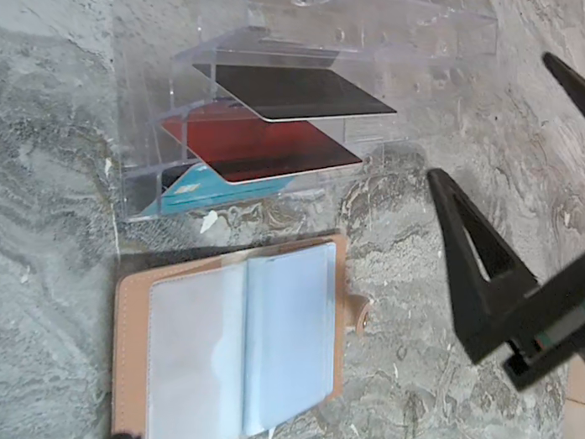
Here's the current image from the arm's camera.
For this image, determine the depth of the small tan-pink leather folder at (x=232, y=356). [metres] -> 0.337 meters.
Which is nearer to us in this shot, pixel (x=284, y=345) or the teal plastic card at (x=189, y=195)? -> The teal plastic card at (x=189, y=195).
what is distance of pixel (x=89, y=128) to the camera
[metres] -> 0.279 meters.
Camera distance of pixel (x=67, y=44), in metres? -> 0.267 meters.
Tell me whether pixel (x=65, y=338) is closer to the camera than pixel (x=404, y=18). -> Yes.
